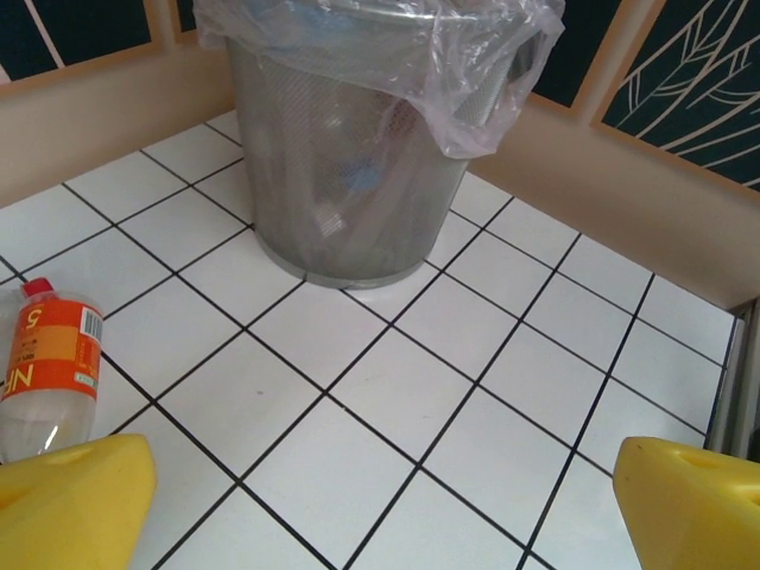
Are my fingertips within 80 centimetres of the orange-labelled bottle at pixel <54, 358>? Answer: yes
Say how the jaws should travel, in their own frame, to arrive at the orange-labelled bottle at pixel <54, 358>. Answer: left: 23.5 centimetres / down: 12.1 centimetres / forward: 20.6 centimetres
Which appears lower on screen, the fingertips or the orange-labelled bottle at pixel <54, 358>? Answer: the fingertips
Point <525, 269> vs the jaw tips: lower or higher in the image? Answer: higher
